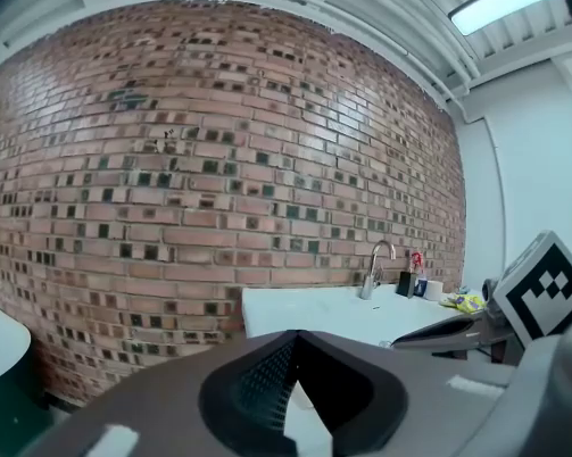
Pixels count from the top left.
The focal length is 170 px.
Verify: pixel (267, 266) has smaller depth from the camera than the counter located at (318, 310).

no

Verify: pixel (250, 106) has smaller depth from the camera than pixel (379, 154).

yes

Verify: pixel (165, 370) has smaller depth from the camera than pixel (253, 281).

yes

Find the real distance, not the image one, between the counter located at (318, 310) and pixel (253, 281).

0.247 metres

Please tell me the depth of pixel (311, 218) as seen from the camera.

0.654 metres

Check whether the distance from the camera to pixel (177, 308) is below 0.8 metres.

yes

how far away is pixel (311, 218) from pixel (165, 370)

0.630 metres

